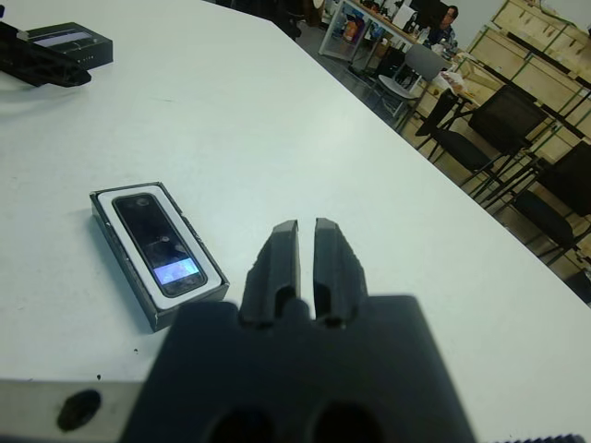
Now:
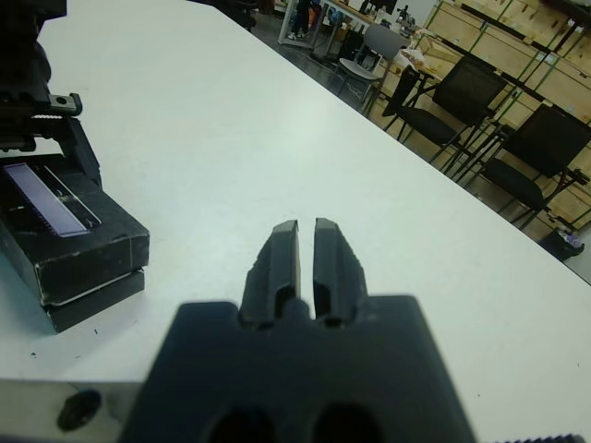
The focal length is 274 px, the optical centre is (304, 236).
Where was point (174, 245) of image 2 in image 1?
[246, 262]
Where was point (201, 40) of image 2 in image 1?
[262, 56]
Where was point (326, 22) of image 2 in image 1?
[367, 37]
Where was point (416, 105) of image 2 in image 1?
[451, 128]
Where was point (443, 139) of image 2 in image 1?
[476, 165]
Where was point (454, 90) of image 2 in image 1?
[492, 117]
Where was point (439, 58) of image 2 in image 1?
[479, 84]
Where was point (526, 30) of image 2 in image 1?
[572, 65]
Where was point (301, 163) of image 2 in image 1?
[352, 189]
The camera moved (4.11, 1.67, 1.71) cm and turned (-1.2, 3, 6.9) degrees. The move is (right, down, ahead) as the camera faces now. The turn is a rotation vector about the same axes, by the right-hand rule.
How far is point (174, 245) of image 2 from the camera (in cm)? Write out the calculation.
In image 1: (246, 262)
Lens distortion: small
With the camera's turn undone = (246, 262) rotated by (1.2, -3, -6.9) degrees = (234, 264)
Parallax in x = 234 - 174 = 60 px
Pixels from centre = 234 - 304 = -70 px
Depth = (focal length · move right - pixels from centre · move ahead) / parallax = (274 · 4.11 - (-70) · 1.71) / 60 = (1126.14 - (-119.7)) / 60 = 1245.84 / 60 = 20.8 cm
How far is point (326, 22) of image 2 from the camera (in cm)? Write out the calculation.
In image 1: (367, 37)
Lens distortion: small
With the camera's turn undone = (367, 37) rotated by (1.2, -3, -6.9) degrees = (328, 24)
Parallax in x = 328 - 326 = 2 px, too small to triangulate
Depth ≈ 333.6 cm
